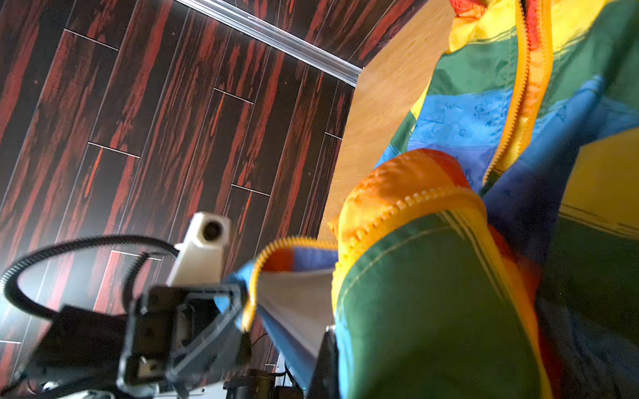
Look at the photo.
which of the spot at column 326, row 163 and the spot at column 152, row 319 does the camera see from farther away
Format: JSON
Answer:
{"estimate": "spot at column 326, row 163"}
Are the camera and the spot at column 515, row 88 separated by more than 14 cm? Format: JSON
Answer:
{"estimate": true}
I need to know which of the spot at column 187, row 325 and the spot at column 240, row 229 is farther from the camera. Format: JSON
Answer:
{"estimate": "spot at column 240, row 229"}
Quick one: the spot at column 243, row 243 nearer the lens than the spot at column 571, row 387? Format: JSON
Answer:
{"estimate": false}
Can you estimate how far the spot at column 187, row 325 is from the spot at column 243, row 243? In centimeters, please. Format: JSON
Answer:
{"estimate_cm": 56.6}
